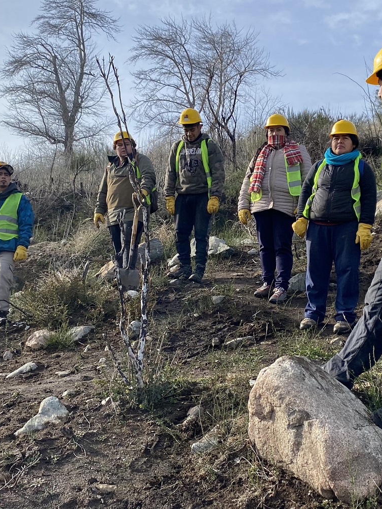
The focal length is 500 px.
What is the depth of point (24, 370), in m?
4.051
